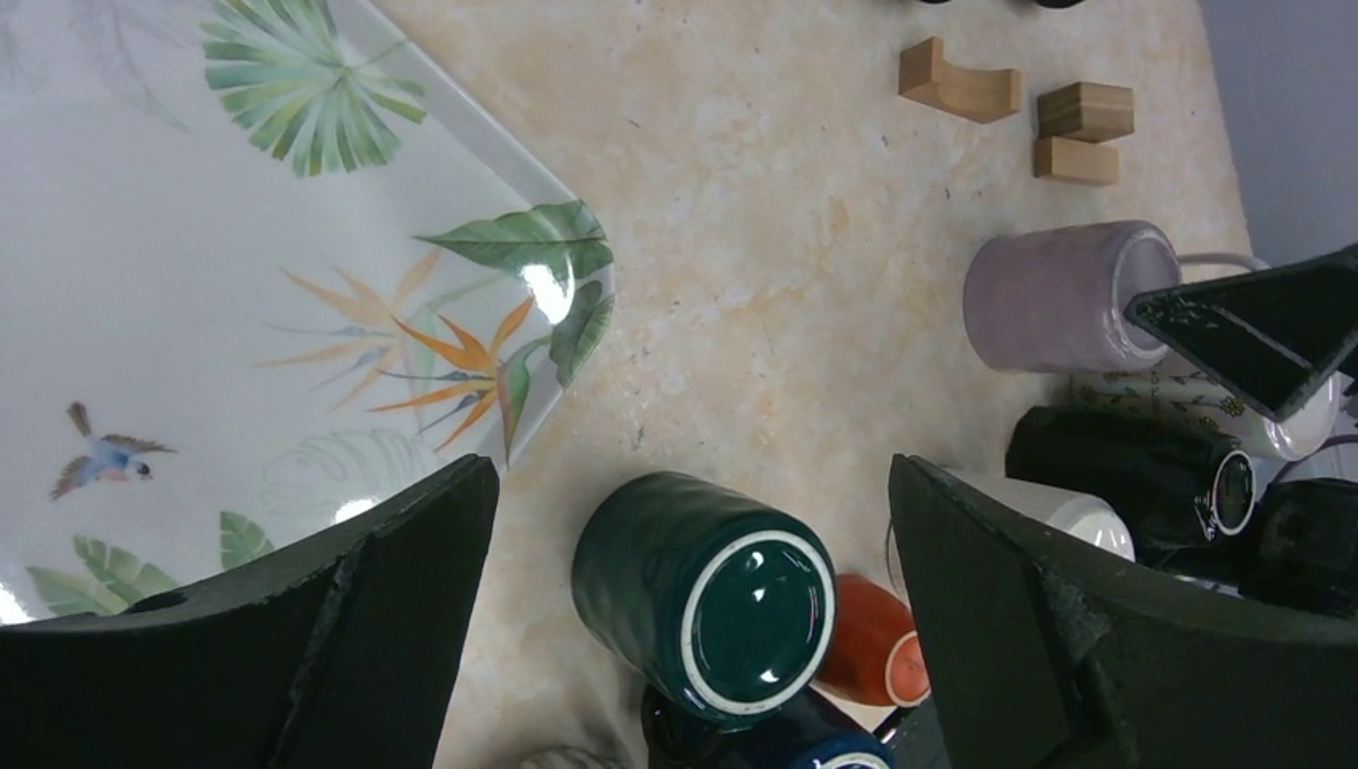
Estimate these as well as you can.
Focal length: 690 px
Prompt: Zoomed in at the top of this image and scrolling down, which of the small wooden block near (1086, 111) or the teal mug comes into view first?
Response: the small wooden block

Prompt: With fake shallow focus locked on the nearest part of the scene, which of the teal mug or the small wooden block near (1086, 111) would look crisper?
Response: the teal mug

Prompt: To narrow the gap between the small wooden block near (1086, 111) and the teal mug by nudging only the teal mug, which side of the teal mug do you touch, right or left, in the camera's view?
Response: left

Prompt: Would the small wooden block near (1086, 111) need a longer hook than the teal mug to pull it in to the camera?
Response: yes

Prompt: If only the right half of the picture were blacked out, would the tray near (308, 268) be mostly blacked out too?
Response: no

